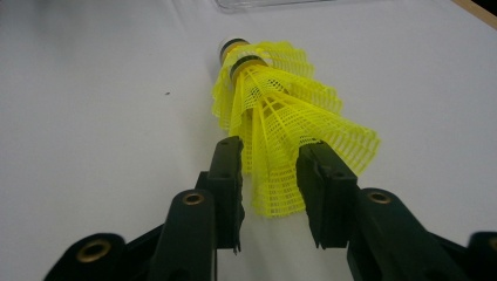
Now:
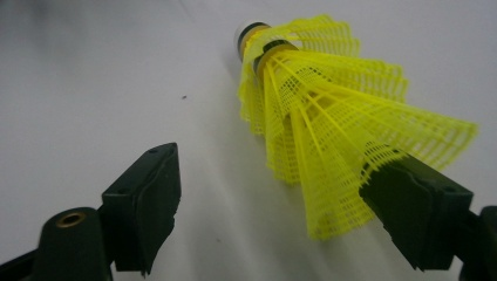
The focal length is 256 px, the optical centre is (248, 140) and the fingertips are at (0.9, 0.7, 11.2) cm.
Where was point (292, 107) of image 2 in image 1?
[254, 108]
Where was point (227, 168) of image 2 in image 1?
[196, 156]
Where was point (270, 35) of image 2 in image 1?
[247, 50]
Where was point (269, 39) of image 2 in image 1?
[245, 53]
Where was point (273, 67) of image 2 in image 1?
[245, 76]
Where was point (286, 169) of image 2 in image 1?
[244, 156]
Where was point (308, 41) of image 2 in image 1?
[277, 60]
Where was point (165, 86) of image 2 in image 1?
[152, 82]
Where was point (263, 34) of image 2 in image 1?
[241, 49]
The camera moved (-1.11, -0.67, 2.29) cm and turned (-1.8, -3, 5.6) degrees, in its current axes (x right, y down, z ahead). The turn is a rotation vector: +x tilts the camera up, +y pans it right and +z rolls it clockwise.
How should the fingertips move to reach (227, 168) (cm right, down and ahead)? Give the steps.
Match in image 1: (196, 156)
Lens distortion: small
With the camera's turn undone = (196, 156) rotated by (1.8, 3, -5.6) degrees = (211, 152)
Disparity in x = 211 - 227 = -16 px
Pixels from centre = 211 - 248 = -37 px
Depth = (focal length * move right - pixels from centre * move ahead) / disparity = (256 * (-1.11) - (-37) * 2.29) / (-16) = (-284.16 - (-84.73)) / (-16) = -199.43 / (-16) = 12.5 cm
Right of the camera = (x - centre x) * depth / focal length = (227 - 248) * 12.5 / 256 = -1.0 cm
Down from the camera = (y - centre y) * depth / focal length = (168 - 140) * 12.5 / 256 = 1.4 cm
Offset = (right, down, depth) - fingertips = (-1.0, 1.4, 12.5) - (0.9, 0.7, 11.2) = (-1.9, 0.7, 1.3) cm
Would the fingertips close on that exact spot? maybe
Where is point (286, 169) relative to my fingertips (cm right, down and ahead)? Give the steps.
Match in image 1: (244, 156)
Lens distortion: small
With the camera's turn undone = (244, 156) rotated by (1.8, 3, -5.6) degrees = (259, 148)
Disparity in x = 259 - 286 = -27 px
Pixels from centre = 259 - 248 = 11 px
Depth = (focal length * move right - pixels from centre * move ahead) / disparity = (256 * (-1.11) - 11 * 2.29) / (-27) = (-284.16 - 25.19) / (-27) = -309.35 / (-27) = 11.5 cm
Right of the camera = (x - centre x) * depth / focal length = (286 - 248) * 11.5 / 256 = 1.7 cm
Down from the camera = (y - centre y) * depth / focal length = (169 - 140) * 11.5 / 256 = 1.3 cm
Offset = (right, down, depth) - fingertips = (1.7, 1.3, 11.5) - (0.9, 0.7, 11.2) = (0.8, 0.6, 0.3) cm
Would the fingertips close on that exact spot? yes
